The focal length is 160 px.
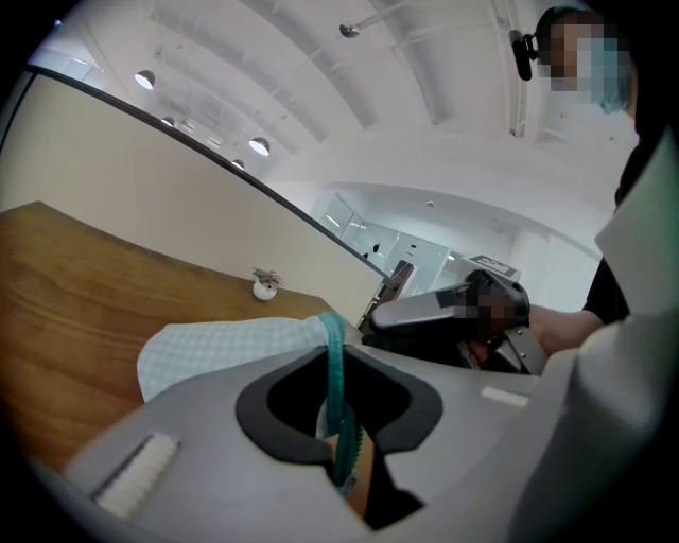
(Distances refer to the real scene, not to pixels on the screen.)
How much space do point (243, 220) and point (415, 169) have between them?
2307 millimetres

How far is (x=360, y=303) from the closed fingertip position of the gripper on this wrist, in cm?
93.9

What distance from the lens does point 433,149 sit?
67.73 inches

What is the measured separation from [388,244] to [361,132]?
8.623 feet

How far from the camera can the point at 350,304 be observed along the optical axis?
0.940m

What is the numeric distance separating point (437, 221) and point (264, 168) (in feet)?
16.781

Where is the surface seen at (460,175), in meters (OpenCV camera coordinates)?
(1.477, -1.087, 1.425)

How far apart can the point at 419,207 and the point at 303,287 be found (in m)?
3.758

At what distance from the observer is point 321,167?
3.174m

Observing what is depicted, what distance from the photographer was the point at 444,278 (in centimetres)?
315.5

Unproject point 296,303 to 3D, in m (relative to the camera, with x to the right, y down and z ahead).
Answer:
(-0.125, 0.117, 0.503)

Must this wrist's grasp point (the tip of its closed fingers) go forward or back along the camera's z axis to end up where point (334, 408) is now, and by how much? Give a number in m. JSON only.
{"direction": "back", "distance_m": 0.023}

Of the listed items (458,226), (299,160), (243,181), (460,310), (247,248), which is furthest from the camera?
(299,160)

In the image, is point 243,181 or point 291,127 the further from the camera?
point 291,127

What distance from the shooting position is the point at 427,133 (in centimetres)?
184.8

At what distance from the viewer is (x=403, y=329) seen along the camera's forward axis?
11.0cm

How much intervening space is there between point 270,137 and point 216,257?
16.981 feet

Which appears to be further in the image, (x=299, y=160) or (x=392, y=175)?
(x=299, y=160)

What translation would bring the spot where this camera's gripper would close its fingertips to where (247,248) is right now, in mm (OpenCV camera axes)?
(-259, -109, 314)

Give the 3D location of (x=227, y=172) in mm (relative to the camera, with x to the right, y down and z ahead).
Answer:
(-259, -232, 308)

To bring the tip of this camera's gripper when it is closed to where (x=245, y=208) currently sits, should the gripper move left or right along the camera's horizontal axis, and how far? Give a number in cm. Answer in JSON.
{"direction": "left", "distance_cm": 24.4}

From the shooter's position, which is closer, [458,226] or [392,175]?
[392,175]

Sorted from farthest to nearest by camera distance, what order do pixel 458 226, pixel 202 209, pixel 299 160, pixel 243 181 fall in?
pixel 299 160
pixel 458 226
pixel 243 181
pixel 202 209

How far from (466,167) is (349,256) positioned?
2.003 metres

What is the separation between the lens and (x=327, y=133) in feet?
10.660

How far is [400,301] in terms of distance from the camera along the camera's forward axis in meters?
0.125

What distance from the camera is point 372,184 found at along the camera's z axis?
2226 millimetres
